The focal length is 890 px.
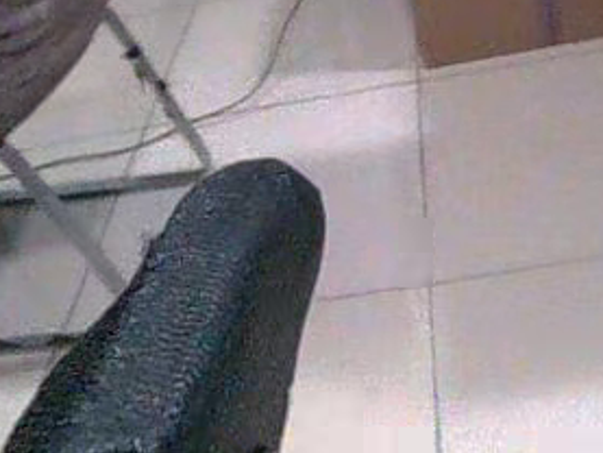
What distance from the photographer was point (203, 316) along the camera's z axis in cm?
7.3

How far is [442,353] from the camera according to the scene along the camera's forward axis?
1135mm

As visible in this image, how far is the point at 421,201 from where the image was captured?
137.1 cm

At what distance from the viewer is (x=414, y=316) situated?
47.13 inches

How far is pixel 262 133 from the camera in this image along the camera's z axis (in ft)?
5.38

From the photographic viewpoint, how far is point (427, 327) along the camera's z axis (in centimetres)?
117.7

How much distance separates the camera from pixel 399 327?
1.19 meters

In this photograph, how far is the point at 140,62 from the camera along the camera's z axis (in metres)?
1.44

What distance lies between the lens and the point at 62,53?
1170mm
